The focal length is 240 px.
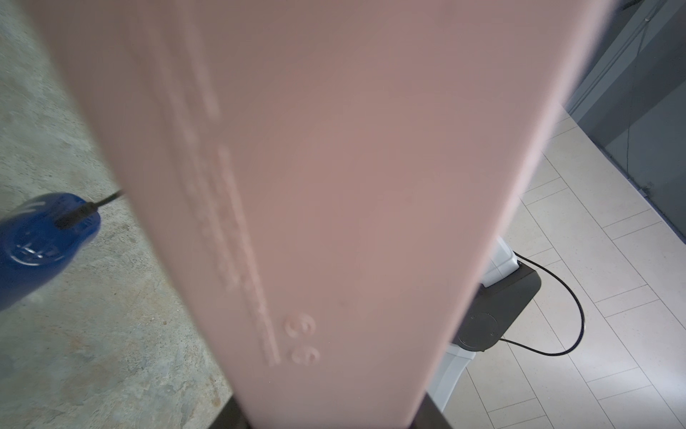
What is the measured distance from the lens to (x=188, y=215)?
1.69 inches

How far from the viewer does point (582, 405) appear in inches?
24.57

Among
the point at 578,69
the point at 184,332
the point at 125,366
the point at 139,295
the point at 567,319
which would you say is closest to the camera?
the point at 578,69

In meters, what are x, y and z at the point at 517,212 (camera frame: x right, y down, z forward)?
(0.612, -0.039, 0.794)

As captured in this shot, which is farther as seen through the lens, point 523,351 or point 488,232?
point 523,351

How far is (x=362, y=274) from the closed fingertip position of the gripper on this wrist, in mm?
64

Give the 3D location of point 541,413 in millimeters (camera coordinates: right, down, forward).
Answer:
(568, 479, 650)

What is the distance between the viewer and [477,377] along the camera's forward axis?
0.725 m

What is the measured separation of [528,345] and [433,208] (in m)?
0.919

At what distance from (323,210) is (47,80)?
0.328m

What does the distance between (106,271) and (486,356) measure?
91.2cm

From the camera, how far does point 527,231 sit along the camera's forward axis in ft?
2.524

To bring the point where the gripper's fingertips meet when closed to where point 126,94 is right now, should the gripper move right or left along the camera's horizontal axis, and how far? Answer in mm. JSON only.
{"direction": "left", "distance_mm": 31}

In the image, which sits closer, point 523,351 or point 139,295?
point 139,295

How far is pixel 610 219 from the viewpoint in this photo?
0.702 m

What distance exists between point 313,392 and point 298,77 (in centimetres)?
6.2

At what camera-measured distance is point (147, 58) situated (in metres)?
0.035

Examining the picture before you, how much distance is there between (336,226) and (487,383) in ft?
3.011

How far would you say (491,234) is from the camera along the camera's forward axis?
1.71 inches

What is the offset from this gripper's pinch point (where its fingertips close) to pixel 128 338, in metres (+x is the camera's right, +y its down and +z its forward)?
(-0.170, 0.037, 0.103)

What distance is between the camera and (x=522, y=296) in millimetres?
299

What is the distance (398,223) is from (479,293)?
1.115ft

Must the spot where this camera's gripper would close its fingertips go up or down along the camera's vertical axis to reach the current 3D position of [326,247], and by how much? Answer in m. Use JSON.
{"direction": "up", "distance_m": 0.046}

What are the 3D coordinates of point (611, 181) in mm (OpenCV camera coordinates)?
(848, -127, 729)

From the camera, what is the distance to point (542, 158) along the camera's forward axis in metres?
0.815

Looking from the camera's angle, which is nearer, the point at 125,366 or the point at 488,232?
the point at 488,232

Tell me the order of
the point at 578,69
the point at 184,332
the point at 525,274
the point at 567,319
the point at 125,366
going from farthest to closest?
the point at 567,319 → the point at 525,274 → the point at 184,332 → the point at 125,366 → the point at 578,69
